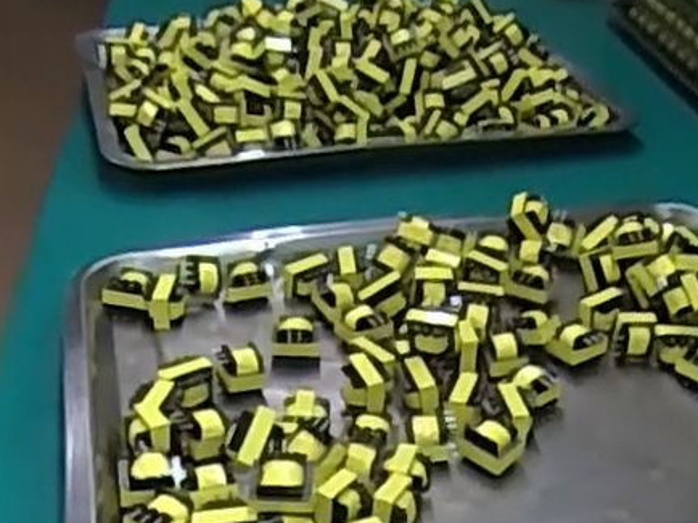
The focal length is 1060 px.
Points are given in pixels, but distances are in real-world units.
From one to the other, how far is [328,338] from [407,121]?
10.26 inches

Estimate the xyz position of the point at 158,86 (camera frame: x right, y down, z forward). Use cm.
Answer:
(-13.5, -12.5, 77.5)

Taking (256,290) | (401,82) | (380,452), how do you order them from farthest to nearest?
(401,82), (256,290), (380,452)

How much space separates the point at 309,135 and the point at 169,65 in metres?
0.13

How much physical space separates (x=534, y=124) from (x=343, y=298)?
28.1cm

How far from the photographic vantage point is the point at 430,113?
77.1 cm

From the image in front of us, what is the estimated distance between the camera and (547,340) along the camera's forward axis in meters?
0.53

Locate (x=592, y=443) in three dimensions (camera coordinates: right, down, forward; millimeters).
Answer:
(113, 84, 480)

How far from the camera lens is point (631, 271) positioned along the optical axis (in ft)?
1.86

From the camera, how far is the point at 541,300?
1.868 ft

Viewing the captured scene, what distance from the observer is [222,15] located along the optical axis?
2.637 ft

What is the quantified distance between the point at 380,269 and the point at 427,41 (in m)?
0.29

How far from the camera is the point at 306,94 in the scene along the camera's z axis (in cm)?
73.9

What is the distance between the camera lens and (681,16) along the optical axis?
3.084 ft

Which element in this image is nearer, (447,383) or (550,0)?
(447,383)

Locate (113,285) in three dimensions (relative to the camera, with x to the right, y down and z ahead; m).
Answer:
(-0.122, 0.013, 0.560)

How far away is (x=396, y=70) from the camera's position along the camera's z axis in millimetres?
785

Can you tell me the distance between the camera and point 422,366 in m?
0.50

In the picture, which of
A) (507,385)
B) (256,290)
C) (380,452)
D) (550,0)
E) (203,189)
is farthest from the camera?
(550,0)

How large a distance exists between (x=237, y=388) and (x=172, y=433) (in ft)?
0.18

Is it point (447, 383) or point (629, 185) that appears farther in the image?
point (629, 185)

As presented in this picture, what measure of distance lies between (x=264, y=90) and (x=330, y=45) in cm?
8.1

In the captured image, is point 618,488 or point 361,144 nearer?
point 618,488
